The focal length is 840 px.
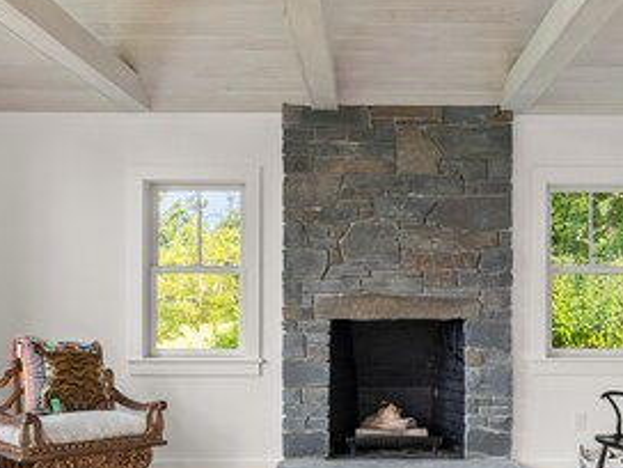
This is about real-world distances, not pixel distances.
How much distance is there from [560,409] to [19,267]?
12.0 ft

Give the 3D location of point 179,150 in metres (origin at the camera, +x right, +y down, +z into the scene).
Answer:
(-0.85, -0.54, 5.65)

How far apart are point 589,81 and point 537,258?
1.17m

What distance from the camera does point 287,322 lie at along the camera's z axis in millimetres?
5469

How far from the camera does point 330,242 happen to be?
18.0 feet

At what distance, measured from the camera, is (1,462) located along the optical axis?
4.87 metres

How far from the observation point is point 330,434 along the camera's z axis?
18.0ft

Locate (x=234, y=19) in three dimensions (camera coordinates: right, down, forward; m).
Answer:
(-0.42, -1.21, 4.94)

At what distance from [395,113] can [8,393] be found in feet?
10.1

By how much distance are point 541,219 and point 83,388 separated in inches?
121

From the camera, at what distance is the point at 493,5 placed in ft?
15.4

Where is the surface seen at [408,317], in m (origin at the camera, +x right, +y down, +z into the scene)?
(0.65, 0.55, 5.44)

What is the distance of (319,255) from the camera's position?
5.47 meters

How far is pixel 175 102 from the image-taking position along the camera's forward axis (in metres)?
5.57

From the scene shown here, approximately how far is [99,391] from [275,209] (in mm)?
1586

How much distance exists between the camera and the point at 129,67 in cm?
525

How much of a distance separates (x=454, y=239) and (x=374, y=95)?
1.07m

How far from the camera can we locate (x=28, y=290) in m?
5.63
